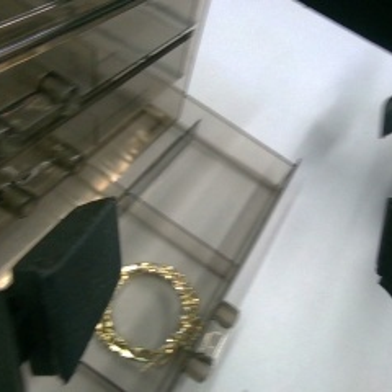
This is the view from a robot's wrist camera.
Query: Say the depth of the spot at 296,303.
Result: 19.0 cm
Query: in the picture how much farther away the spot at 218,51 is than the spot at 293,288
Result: 10.9 cm
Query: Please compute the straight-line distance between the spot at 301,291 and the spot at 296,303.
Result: 0.8 cm
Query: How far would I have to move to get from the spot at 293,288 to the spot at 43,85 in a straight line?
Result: 15.6 cm
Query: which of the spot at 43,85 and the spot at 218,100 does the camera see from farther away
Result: the spot at 218,100
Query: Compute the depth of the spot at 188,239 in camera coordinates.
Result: 19.6 cm
